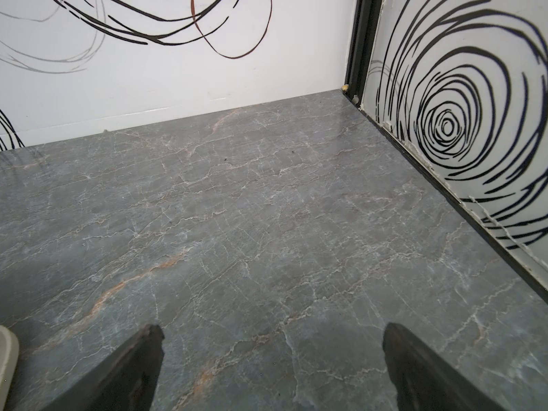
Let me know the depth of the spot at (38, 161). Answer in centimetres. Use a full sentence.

In this image, the depth of the spot at (38, 161) is roughly 33.8 cm.

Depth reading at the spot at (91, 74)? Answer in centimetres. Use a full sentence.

The spot at (91, 74) lies at roughly 36.6 cm from the camera.

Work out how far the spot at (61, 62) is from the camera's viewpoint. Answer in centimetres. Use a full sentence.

Measured from the camera, the spot at (61, 62) is 34.9 cm away.

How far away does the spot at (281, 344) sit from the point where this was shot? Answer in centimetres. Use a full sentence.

The distance between the lens and the spot at (281, 344) is 16.2 cm.

